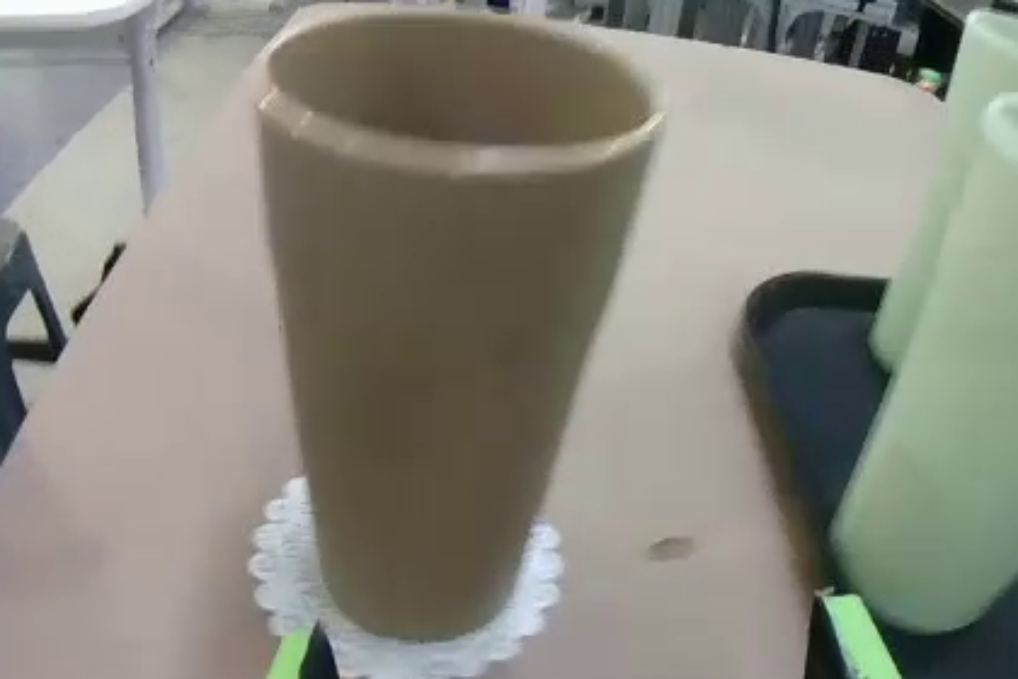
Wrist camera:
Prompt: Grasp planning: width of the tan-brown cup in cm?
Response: 7.0 centimeters

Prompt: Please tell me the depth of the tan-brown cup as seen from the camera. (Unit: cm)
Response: 16.6 centimeters

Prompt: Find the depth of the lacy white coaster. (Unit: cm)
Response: 24.0 centimeters

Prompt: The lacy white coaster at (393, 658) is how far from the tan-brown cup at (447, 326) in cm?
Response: 12.4 centimeters

